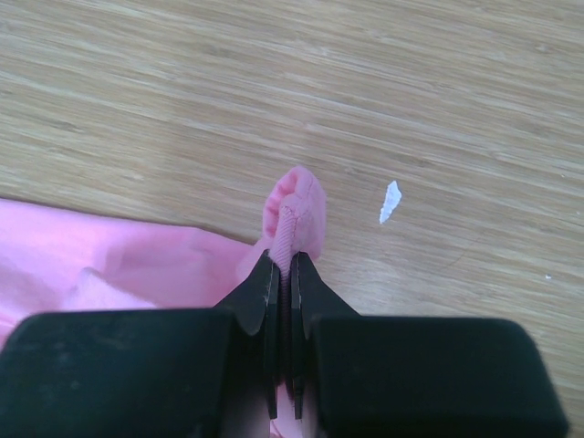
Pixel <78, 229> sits 24.3 cm from the camera.
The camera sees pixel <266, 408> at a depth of 8.8 cm.
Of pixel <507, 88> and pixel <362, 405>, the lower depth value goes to pixel <362, 405>.
